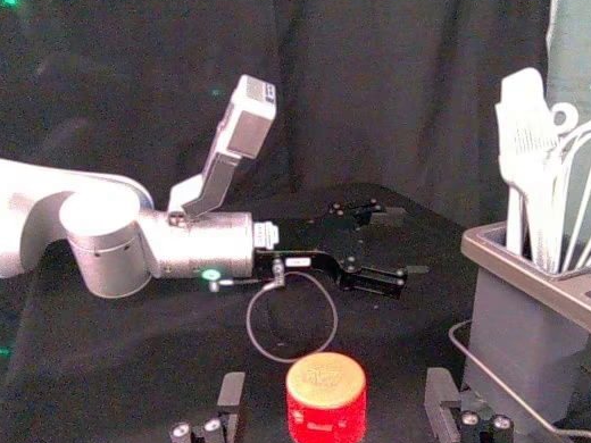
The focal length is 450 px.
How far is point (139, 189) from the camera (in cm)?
39.6
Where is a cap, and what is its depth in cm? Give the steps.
Pixel: (325, 383)
Edge pixels: (288, 402), (365, 402)
Size in pixels = 365 - 288 = 77 px
Physical size ≈ 2.7 cm
Depth = focal length × physical size / size in pixels = 450 × 2.7 / 77 = 15.8 cm
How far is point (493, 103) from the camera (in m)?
0.856
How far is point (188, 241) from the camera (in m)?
0.356
